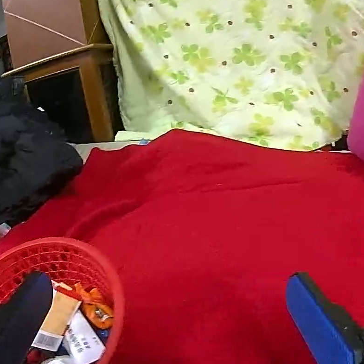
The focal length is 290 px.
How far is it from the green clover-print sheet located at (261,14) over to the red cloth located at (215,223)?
approximately 89.0 cm
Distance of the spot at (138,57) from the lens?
approximately 109.6 cm
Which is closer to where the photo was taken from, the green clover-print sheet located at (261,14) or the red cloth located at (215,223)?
the red cloth
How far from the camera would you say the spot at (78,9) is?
approximately 87.8 cm
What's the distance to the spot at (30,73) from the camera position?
approximately 98.2 cm
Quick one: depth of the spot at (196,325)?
approximately 36.2 cm
